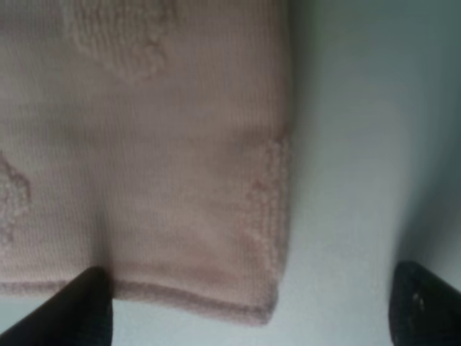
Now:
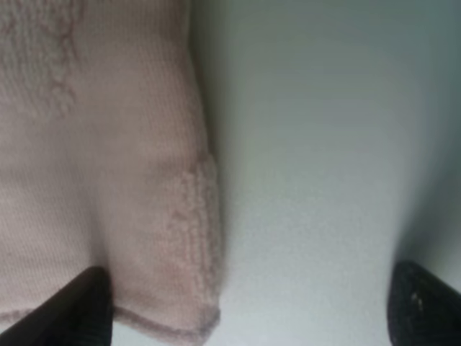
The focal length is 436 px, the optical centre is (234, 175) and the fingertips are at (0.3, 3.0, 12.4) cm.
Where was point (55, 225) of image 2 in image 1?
[120, 193]
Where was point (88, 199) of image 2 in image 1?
[161, 167]
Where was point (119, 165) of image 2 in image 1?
[201, 132]
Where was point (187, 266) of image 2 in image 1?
[262, 239]
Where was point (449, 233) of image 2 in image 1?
out of view
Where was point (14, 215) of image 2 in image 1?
[80, 178]
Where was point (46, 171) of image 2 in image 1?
[121, 135]
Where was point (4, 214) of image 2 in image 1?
[70, 176]
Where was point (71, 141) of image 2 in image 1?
[154, 104]
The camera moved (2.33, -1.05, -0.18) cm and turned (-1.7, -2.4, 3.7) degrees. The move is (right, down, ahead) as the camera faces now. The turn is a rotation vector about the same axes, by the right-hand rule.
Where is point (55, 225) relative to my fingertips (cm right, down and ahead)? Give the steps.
Match in image 1: (120, 193)
Lens distortion: small
Corrected for the turn = (120, 193) rotated by (1.7, 2.4, -3.7) degrees = (140, 187)
Parallax in x = 140 - 55 = 85 px
Pixels from centre = 140 - 234 = -94 px
Depth = (focal length * move right - pixels from centre * move ahead) / parallax = (436 * 2.33 - (-94) * (-0.18)) / 85 = (1015.88 - 16.92) / 85 = 998.96 / 85 = 11.8 cm
Right of the camera = (x - centre x) * depth / focal length = (55 - 234) * 11.8 / 436 = -4.8 cm
Down from the camera = (y - centre y) * depth / focal length = (225 - 175) * 11.8 / 436 = 1.4 cm
From the fingertips = (right, down, depth) - fingertips = (-4.8, 1.4, 11.8) - (0.3, 3.0, 12.4) = (-5.1, -1.6, -0.6) cm
Between the fingers? no
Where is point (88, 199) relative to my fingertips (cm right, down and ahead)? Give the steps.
Match in image 1: (161, 167)
Lens distortion: small
Corrected for the turn = (161, 167) rotated by (1.7, 2.4, -3.7) degrees = (179, 158)
Parallax in x = 179 - 88 = 91 px
Pixels from centre = 179 - 234 = -55 px
Depth = (focal length * move right - pixels from centre * move ahead) / parallax = (436 * 2.33 - (-55) * (-0.18)) / 91 = (1015.88 - 9.9) / 91 = 1005.98 / 91 = 11.1 cm
Right of the camera = (x - centre x) * depth / focal length = (88 - 234) * 11.1 / 436 = -3.7 cm
Down from the camera = (y - centre y) * depth / focal length = (199 - 175) * 11.1 / 436 = 0.6 cm
From the fingertips = (right, down, depth) - fingertips = (-3.7, 0.6, 11.1) - (0.3, 3.0, 12.4) = (-4.0, -2.4, -1.3) cm
Between the fingers? no
